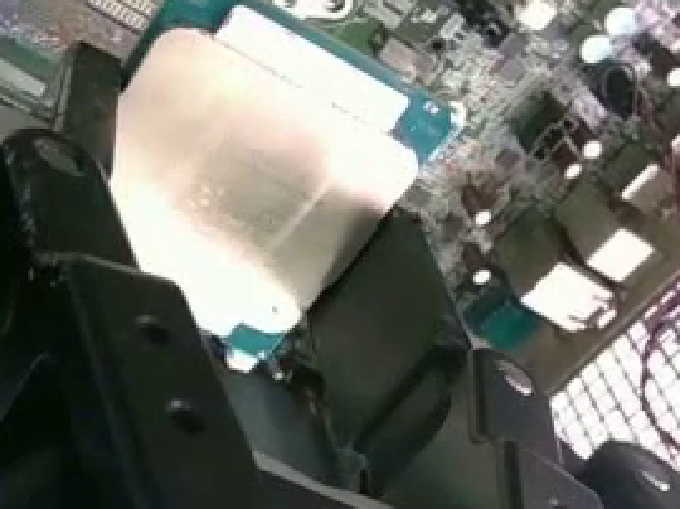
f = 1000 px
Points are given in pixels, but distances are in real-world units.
distance from the spot at pixel 532,333 to the spot at pixel 285,296 is roughly 18.9 centimetres
Between the spot at pixel 459,411 and the spot at pixel 651,66, the one more in the foreground is the spot at pixel 459,411.
distance from the spot at pixel 434,409 to the spot at pixel 459,411 is roughly 0.7 centimetres
In the real scene, the spot at pixel 293,112 and the spot at pixel 651,66 are separated by 18.5 centimetres, point to point.
For the spot at pixel 285,296 versus the spot at pixel 434,409, closer to the camera is the spot at pixel 434,409.
Between the spot at pixel 532,333 and the spot at pixel 293,112, the greater distance from the camera belongs to the spot at pixel 532,333.
Along the camera's viewing axis, the spot at pixel 321,321 is 15.5 centimetres out.
